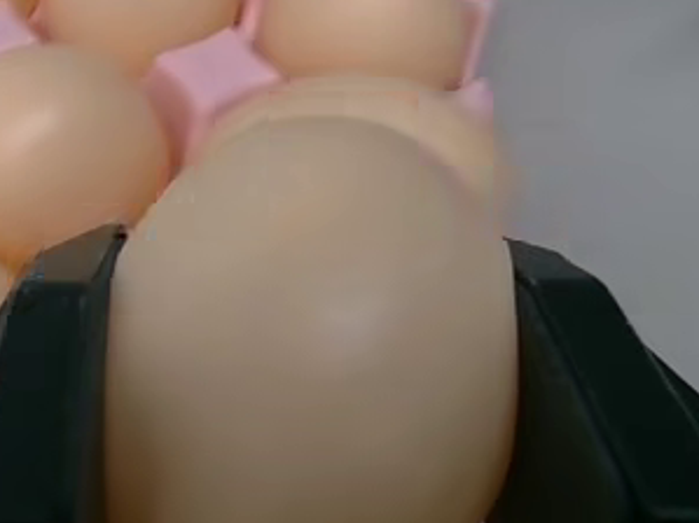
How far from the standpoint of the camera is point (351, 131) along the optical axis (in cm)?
8.6

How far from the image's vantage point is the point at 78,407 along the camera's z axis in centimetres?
6.5

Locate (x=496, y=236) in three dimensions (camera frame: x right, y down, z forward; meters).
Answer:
(0.013, -0.002, 0.086)

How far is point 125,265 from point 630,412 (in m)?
0.04

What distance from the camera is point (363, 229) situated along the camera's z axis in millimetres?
77

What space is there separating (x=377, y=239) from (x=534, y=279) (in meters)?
0.02

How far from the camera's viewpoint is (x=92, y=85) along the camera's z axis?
0.445 feet

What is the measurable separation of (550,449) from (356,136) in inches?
1.24

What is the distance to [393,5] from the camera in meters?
0.15

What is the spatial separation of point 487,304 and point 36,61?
0.09m

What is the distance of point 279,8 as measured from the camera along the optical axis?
0.541ft

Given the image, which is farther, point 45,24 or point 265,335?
point 45,24

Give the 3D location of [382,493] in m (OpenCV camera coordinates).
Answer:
(0.002, 0.018, 0.075)

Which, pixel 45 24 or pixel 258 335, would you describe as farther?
pixel 45 24

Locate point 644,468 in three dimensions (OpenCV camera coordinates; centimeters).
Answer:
(2.0, 1.4, 6.9)

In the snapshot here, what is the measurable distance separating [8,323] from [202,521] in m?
0.02

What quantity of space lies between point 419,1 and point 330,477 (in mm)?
104

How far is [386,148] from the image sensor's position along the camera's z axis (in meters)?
0.09

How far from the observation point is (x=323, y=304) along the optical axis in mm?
74

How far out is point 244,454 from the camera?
73 millimetres
